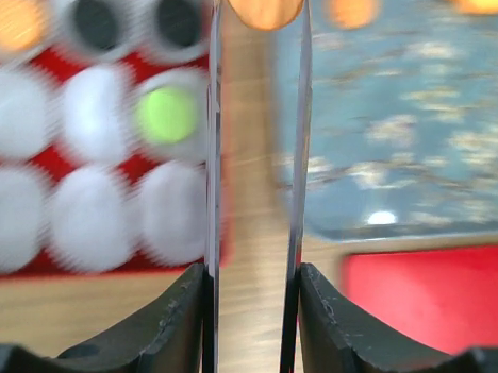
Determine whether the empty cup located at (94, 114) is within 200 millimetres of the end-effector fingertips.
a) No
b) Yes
a
